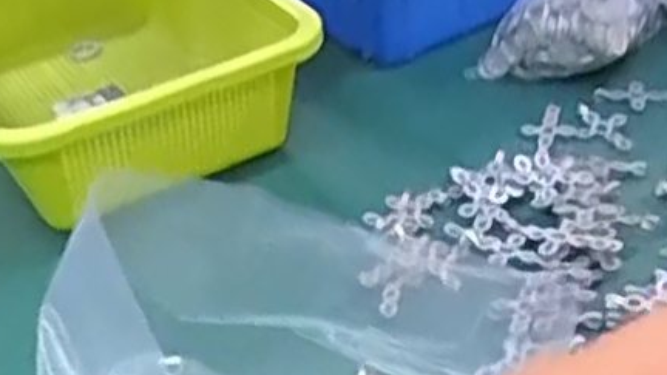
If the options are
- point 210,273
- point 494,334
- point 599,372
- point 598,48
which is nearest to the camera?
point 599,372

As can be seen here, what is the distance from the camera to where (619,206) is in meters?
0.521

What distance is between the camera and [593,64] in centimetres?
62.2

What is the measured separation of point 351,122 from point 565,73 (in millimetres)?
129

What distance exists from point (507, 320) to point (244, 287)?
0.150 m

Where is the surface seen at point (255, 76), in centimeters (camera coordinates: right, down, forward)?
(-3.9, -5.6, 54.8)

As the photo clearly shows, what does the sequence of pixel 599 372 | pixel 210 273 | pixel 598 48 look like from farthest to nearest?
pixel 598 48
pixel 210 273
pixel 599 372

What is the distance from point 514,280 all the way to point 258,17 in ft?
0.751

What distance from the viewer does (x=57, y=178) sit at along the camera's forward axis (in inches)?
20.83

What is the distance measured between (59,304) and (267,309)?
0.072 metres

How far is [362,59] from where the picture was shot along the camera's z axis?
0.684 metres

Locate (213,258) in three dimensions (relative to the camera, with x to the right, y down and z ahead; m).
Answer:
(-0.038, 0.023, 0.349)

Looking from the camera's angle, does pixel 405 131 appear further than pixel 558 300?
Yes

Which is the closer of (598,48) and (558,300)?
(558,300)

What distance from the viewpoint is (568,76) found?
0.626m

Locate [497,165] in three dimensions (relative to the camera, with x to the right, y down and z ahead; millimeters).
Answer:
(84, -11, 550)

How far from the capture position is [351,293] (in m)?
0.359

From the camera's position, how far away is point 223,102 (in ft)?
1.802

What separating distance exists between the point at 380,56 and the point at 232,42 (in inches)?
3.74

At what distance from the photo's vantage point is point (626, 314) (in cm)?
46.1

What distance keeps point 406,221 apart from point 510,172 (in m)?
0.060

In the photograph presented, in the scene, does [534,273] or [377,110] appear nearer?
[534,273]

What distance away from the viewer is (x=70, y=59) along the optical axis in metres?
0.711
